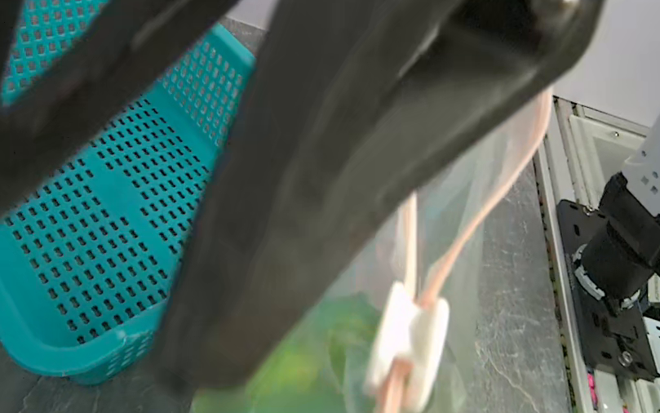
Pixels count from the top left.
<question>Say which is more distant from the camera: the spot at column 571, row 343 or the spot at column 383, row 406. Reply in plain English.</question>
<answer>Ranking the spot at column 571, row 343 and the spot at column 383, row 406 by depth, the farther comes out as the spot at column 571, row 343.</answer>
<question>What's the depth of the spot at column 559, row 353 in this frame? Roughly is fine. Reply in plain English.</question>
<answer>The camera is separated from the spot at column 559, row 353 by 51 centimetres.</answer>
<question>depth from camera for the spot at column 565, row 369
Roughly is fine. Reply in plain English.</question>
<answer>The distance between the lens and the spot at column 565, row 369 is 51 centimetres.</answer>
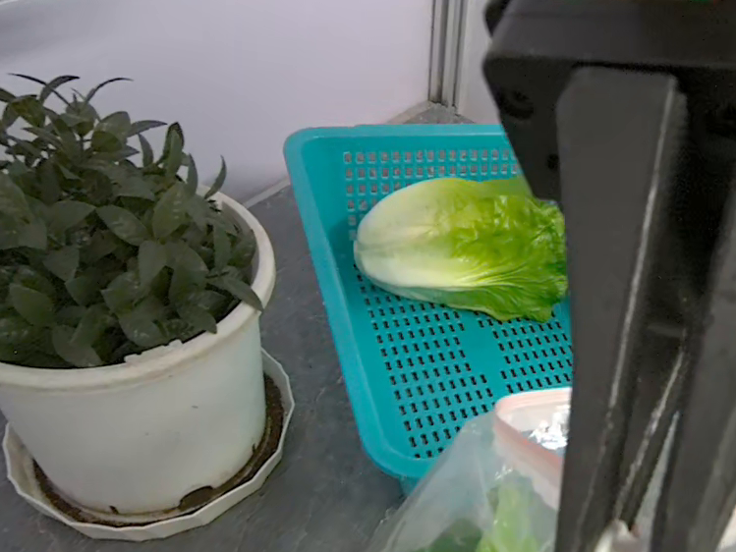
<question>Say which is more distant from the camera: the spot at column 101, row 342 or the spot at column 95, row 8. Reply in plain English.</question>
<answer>Ranking the spot at column 101, row 342 and the spot at column 95, row 8 by depth, the farther comes out as the spot at column 95, row 8.</answer>
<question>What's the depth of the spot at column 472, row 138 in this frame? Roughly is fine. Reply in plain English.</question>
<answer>The camera is separated from the spot at column 472, row 138 by 65 centimetres.</answer>
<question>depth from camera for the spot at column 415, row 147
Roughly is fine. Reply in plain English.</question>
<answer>The distance between the lens and the spot at column 415, row 147 is 64 centimetres.</answer>
